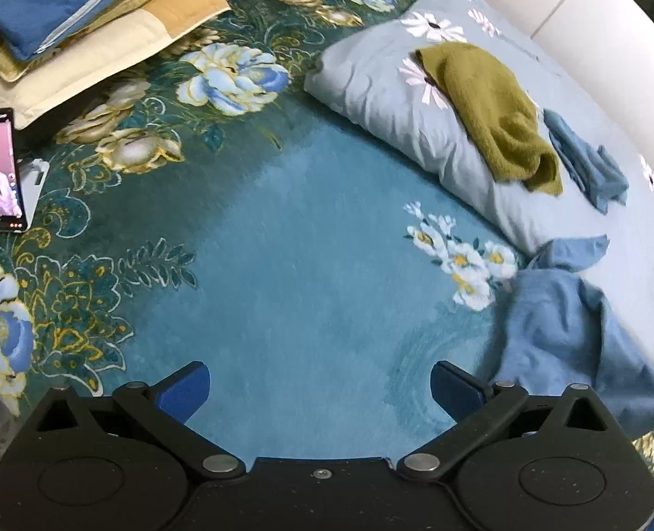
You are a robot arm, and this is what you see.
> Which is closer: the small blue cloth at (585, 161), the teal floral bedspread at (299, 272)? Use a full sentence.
Depth-wise, of the small blue cloth at (585, 161) and the teal floral bedspread at (299, 272), the nearer is the teal floral bedspread.
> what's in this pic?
A two-fingered black gripper over a bed with a floral bedspread, a pale floral pillow, several loose cloths and garments, a folded stack of fabric and part of a phone at the left edge.
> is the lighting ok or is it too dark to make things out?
It's lit well enough to make everything out clearly.
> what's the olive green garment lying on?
It's lying on the pale blue floral pillow.
